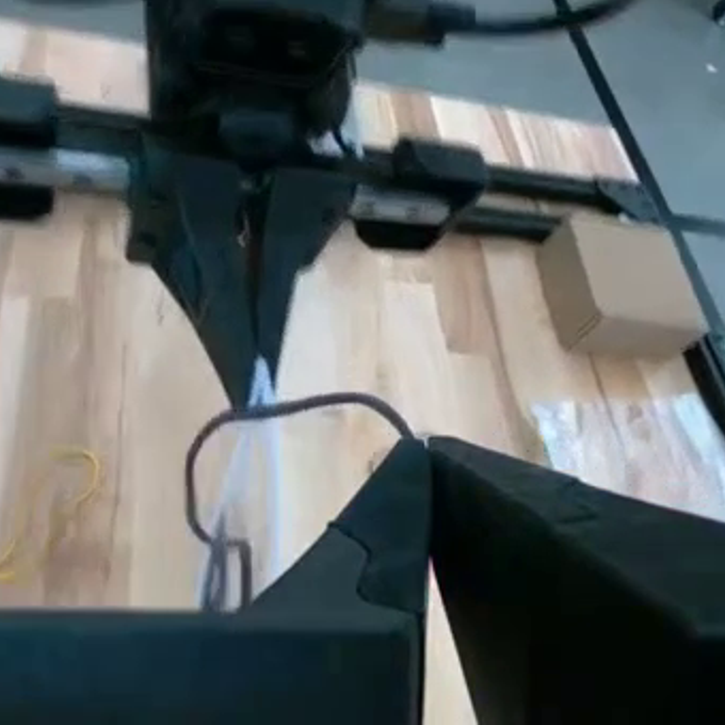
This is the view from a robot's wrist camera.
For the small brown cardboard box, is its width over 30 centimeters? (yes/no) no
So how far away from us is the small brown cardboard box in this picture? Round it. approx. 55 centimeters
